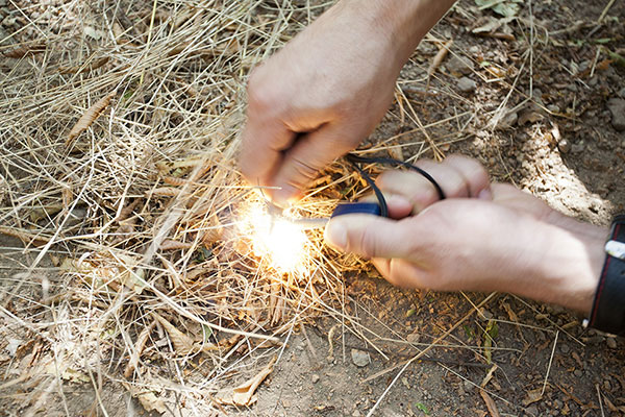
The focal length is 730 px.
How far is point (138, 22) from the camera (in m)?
0.706
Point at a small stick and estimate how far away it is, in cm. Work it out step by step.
Location: (550, 363)
Endpoints: (542, 395), (557, 330)
Span in the image = √((557 − 542)² + (395 − 330)²) = 67 px
Real span ≈ 5.3 cm
Distance = focal length × real span ÷ span in the image = 730 × 5.3 ÷ 67 = 57.7 cm
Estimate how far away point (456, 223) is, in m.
0.496
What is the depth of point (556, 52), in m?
0.702
